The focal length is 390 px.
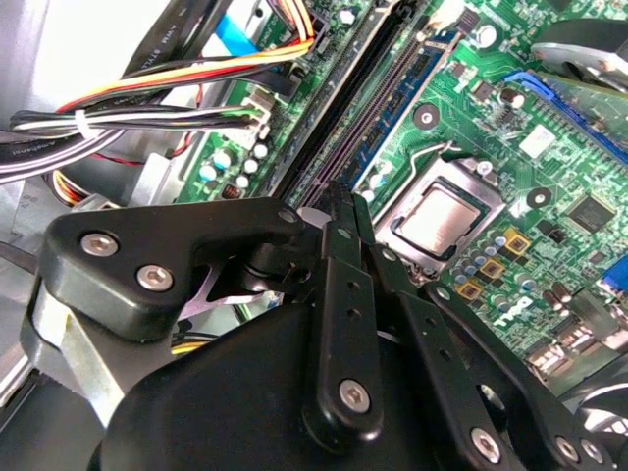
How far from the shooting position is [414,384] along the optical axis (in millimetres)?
83

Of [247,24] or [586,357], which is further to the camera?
[586,357]

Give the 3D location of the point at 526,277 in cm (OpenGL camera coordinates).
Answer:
(12.1, -2.5, -21.8)

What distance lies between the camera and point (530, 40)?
160 millimetres

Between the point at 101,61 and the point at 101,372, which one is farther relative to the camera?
the point at 101,61

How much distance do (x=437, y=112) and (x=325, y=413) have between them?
151mm

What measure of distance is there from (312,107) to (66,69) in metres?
0.12

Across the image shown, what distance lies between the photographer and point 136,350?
0.07 meters

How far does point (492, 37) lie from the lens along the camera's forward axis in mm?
160

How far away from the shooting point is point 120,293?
0.225 ft

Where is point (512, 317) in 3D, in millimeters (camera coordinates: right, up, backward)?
(123, -52, -237)

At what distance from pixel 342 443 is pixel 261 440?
13 mm

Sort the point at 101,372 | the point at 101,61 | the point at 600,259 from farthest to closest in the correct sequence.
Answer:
the point at 600,259
the point at 101,61
the point at 101,372

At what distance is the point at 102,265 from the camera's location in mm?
71

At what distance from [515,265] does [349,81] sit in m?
0.14

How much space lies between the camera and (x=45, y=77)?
0.614 feet

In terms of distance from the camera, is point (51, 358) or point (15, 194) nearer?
point (51, 358)

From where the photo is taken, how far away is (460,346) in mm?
109

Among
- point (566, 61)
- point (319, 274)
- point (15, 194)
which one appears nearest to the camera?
point (319, 274)

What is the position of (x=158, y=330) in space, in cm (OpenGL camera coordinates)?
(-2.9, -1.9, -7.3)

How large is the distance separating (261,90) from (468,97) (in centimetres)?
9.1

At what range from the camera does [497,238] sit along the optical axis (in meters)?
0.20

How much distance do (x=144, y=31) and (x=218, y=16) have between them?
76 millimetres
